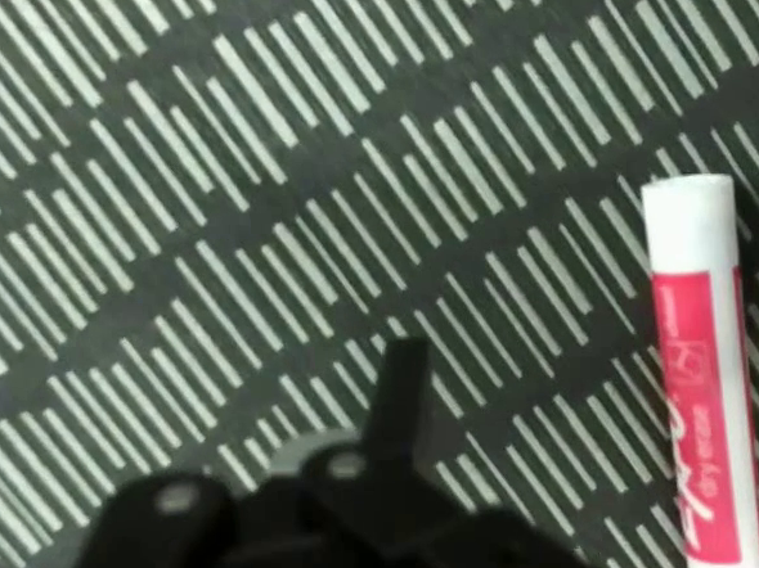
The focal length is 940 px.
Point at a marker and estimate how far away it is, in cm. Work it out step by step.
Pixel: (705, 382)
Endpoints: (662, 382), (748, 374)
Apparent size = sqrt((748 - 662)^2 + (382 - 374)^2) = 86 px
Actual size: about 1.7 cm
Distance = focal length * actual size / apparent size = 940 * 1.7 / 86 = 18.6 cm
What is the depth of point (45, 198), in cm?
20.1
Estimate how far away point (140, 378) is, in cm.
20.8
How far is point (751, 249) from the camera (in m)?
0.20
